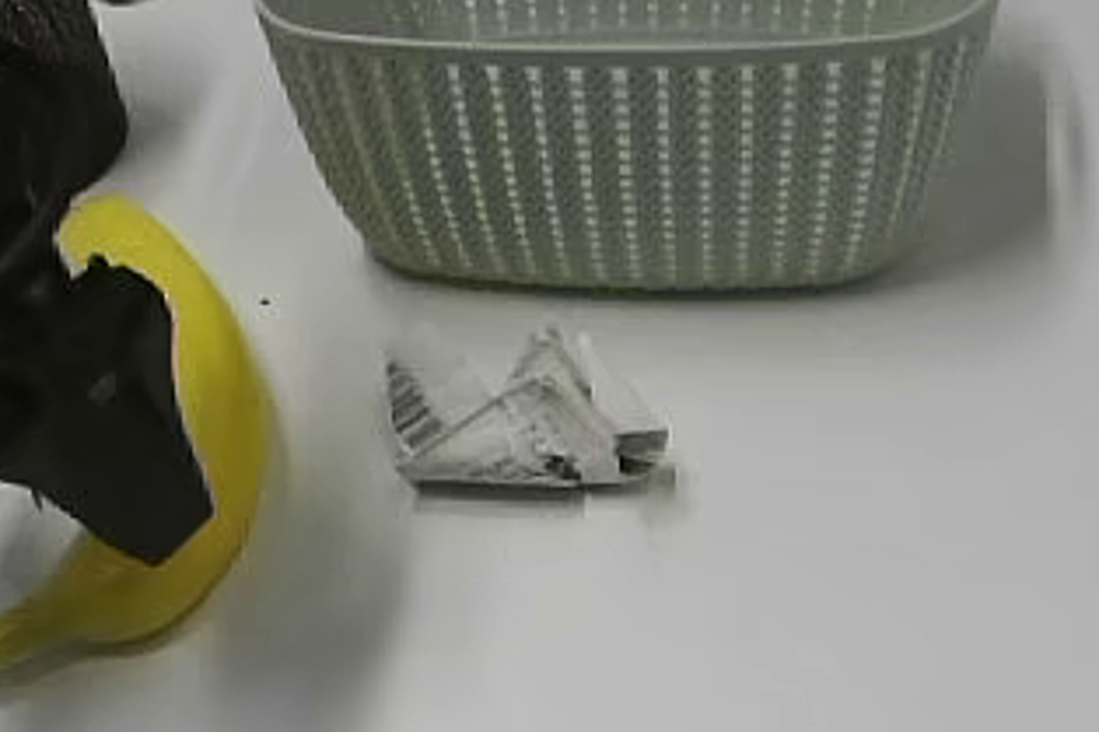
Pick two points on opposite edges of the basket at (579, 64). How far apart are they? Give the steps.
True size ≈ 18.6 cm
Edges: (278, 68), (974, 68)
Size in pixels = 974 − 278 = 696 px
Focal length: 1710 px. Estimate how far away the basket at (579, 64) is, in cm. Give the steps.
Distance = focal length × true size / size in pixels = 1710 × 18.6 / 696 = 45.7 cm
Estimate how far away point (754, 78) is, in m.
0.439
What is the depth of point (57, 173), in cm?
34.7
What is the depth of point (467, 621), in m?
0.440
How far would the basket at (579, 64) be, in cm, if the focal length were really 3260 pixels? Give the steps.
Distance = focal length × true size / size in pixels = 3260 × 18.6 / 696 = 87.1 cm
